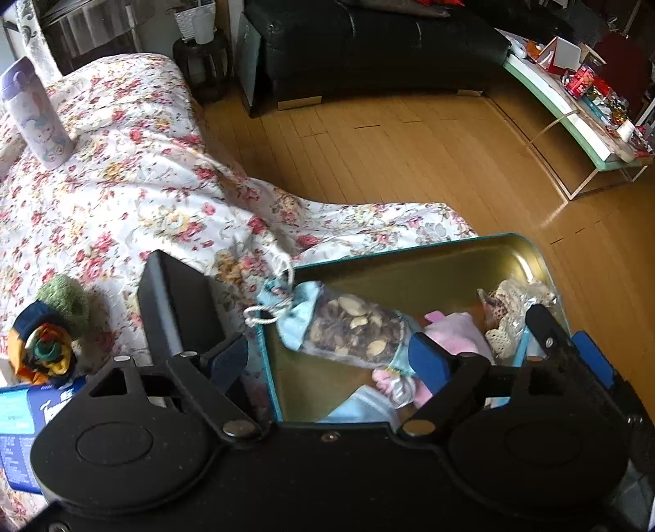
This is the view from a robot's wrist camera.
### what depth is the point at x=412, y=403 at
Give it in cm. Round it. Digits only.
19

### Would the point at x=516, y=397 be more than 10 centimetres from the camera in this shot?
nope

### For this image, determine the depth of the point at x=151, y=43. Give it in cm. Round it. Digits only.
67

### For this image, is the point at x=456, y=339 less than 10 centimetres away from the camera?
nope

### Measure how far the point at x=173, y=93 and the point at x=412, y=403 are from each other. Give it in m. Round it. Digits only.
0.50

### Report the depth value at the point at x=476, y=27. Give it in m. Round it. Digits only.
0.77

